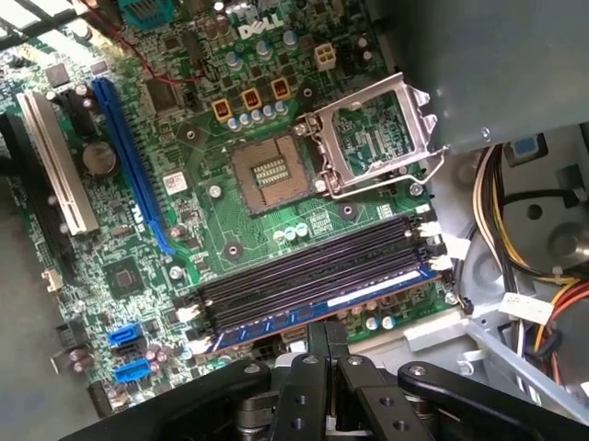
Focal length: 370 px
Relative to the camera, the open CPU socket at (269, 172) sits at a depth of 22 cm.
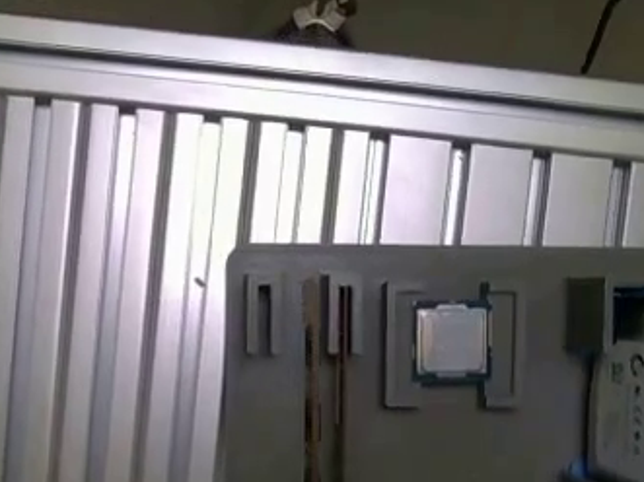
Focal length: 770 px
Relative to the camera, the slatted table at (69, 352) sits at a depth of 35 cm.
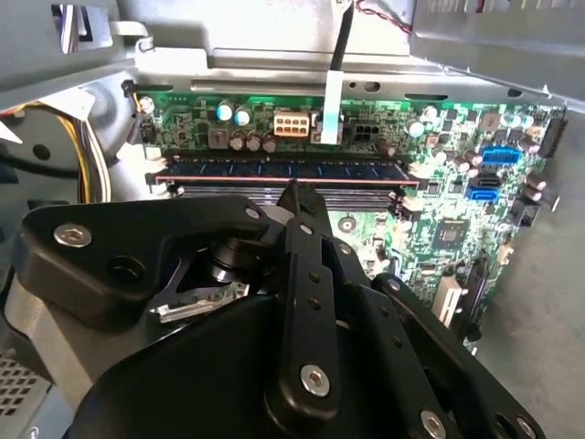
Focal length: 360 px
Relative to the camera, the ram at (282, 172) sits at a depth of 19 cm.
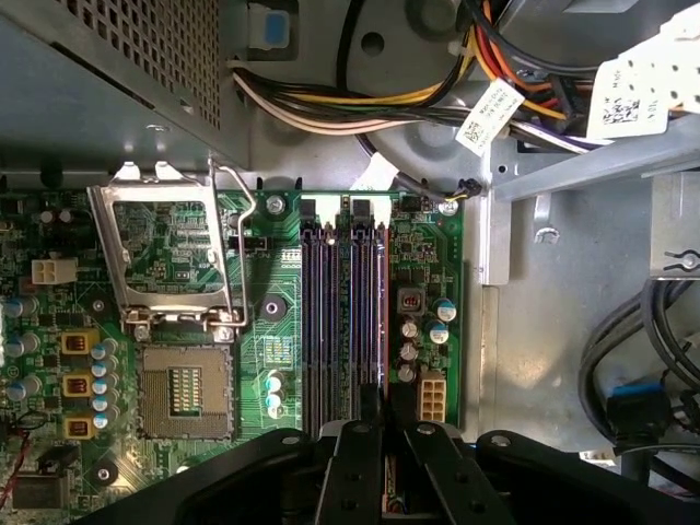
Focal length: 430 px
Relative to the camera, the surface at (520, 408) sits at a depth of 20 cm.
